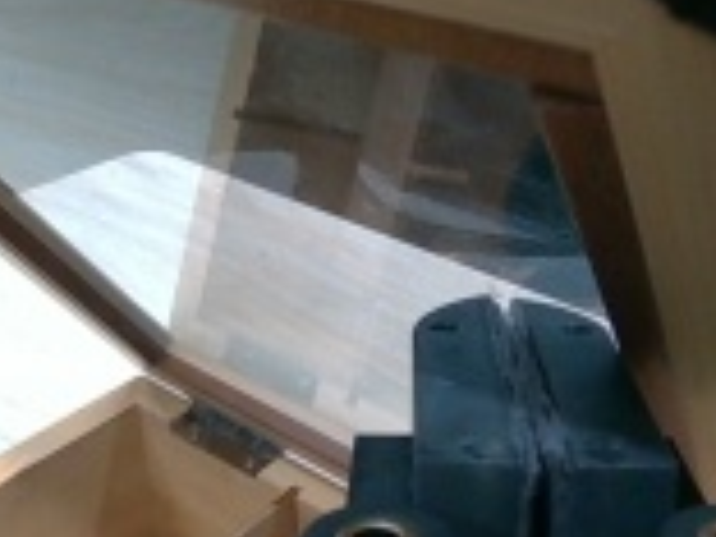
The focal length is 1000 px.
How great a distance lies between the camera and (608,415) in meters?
0.085

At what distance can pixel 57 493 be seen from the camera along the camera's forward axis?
0.304m

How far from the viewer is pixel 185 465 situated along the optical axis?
12.25 inches

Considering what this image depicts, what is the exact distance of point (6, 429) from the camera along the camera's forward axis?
0.431 meters

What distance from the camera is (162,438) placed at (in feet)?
1.033

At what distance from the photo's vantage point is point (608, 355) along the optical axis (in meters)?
0.097

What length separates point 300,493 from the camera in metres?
0.281

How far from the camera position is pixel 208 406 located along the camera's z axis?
1.035 ft

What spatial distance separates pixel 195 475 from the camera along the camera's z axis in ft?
1.020
